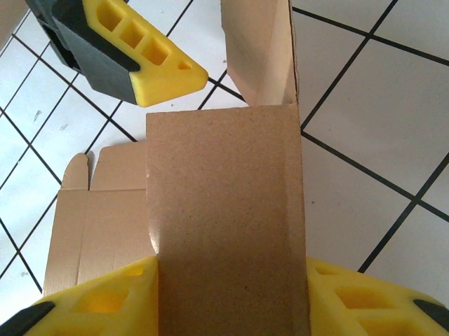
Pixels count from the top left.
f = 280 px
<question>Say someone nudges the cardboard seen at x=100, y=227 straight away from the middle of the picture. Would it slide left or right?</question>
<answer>Left.</answer>
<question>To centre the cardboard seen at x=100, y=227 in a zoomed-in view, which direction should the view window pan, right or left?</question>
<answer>Left.</answer>
